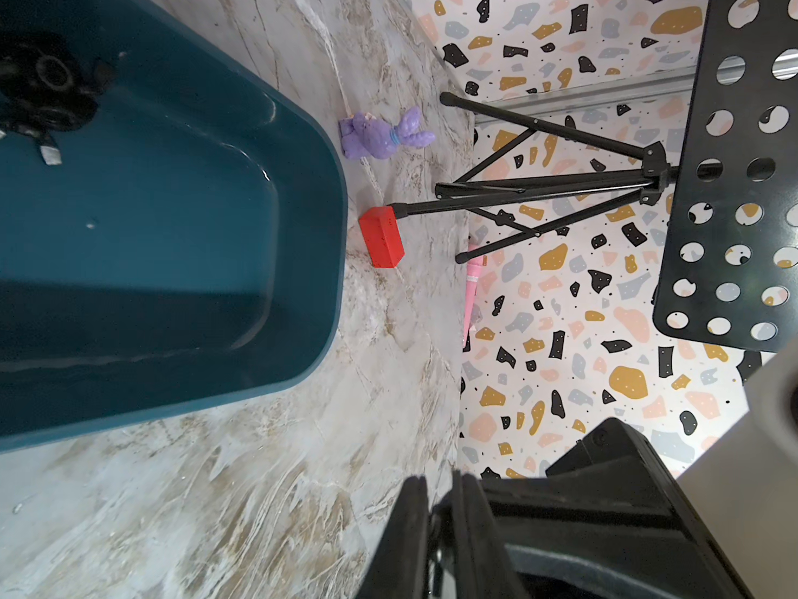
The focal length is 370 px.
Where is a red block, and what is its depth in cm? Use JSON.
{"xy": [378, 224], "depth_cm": 37.7}
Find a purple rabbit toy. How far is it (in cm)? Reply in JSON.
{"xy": [371, 136], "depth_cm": 33.5}
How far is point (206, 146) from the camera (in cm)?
23.2
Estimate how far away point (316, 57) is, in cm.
32.3
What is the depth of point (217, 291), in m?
0.245
